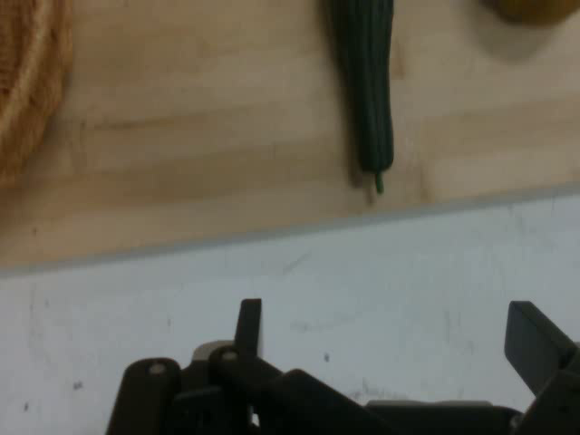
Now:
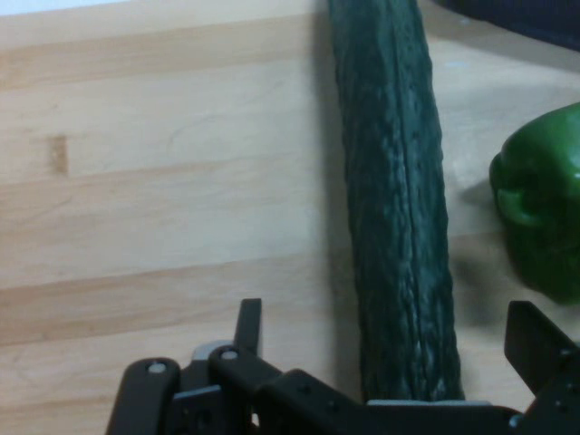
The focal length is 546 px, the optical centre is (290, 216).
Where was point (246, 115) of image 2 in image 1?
out of view
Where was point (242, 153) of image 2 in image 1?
out of view
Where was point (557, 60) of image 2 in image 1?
out of view
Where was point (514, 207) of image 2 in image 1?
out of view
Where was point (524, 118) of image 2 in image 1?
out of view
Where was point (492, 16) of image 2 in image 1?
out of view
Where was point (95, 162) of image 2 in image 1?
out of view
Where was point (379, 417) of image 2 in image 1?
on the gripper
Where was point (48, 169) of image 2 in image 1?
out of view
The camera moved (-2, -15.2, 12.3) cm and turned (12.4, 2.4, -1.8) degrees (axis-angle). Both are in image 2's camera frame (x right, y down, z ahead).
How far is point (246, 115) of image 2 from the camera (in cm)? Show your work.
Match in image 1: out of view, so can't triangulate
Estimated depth ≈ 24.8 cm
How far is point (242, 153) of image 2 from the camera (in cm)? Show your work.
Match in image 1: out of view, so can't triangulate
Estimated depth ≈ 24.3 cm
